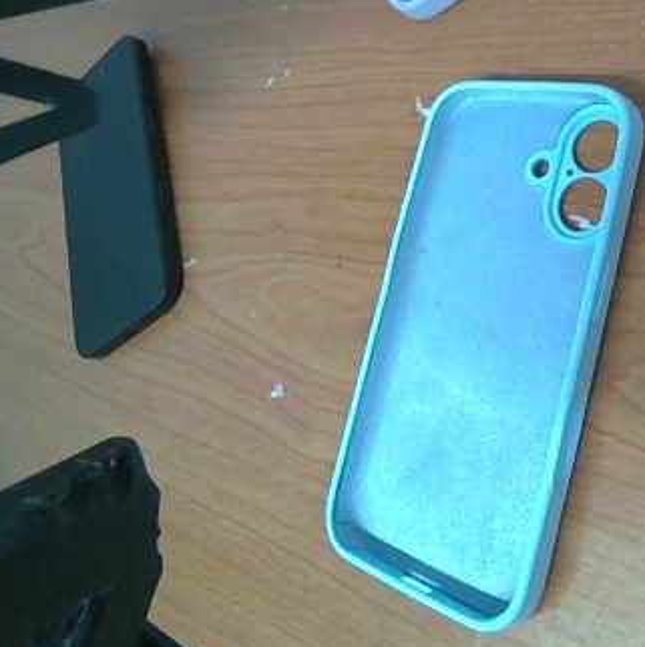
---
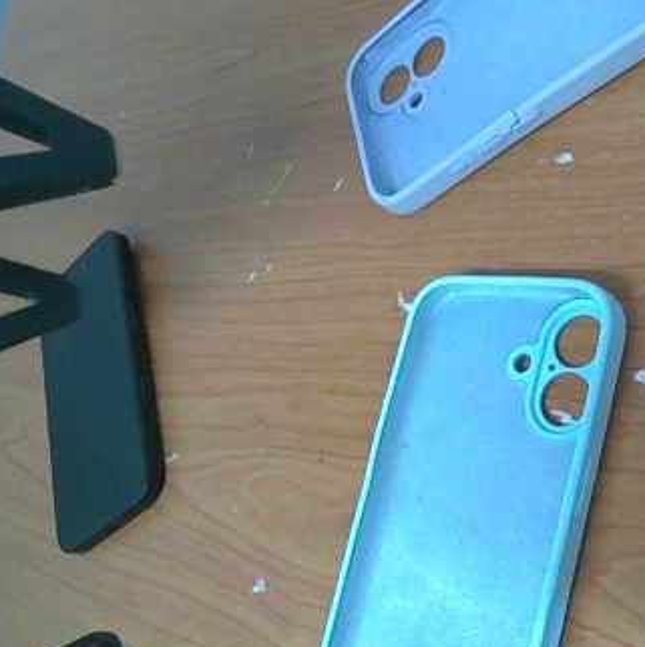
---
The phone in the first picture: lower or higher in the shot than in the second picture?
Higher
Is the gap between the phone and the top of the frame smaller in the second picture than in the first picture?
No
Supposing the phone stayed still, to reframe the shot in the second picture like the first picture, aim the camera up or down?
Down
